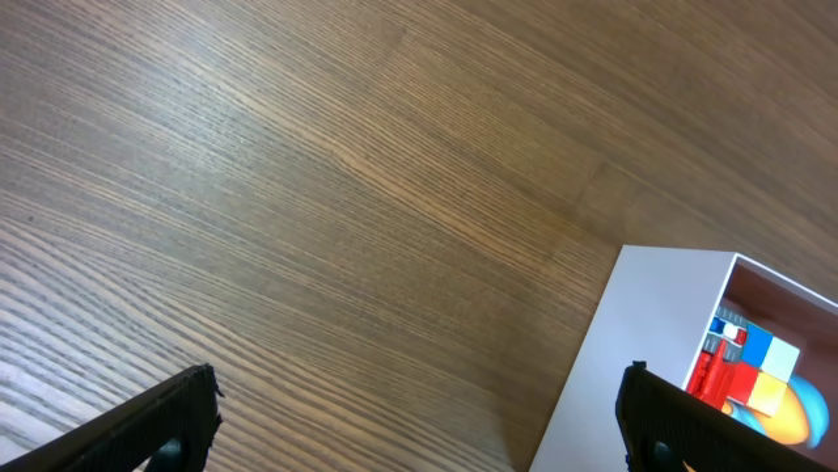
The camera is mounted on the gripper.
Still short of the cube at 781,355 after the jaws advance 20 centimeters straight ahead?
Options: Yes | No
=> No
How much left-right adjustment before the fingers are lined up with the cube at 781,355?
Options: right 23.4 centimeters | left 23.4 centimeters
=> right 23.4 centimeters
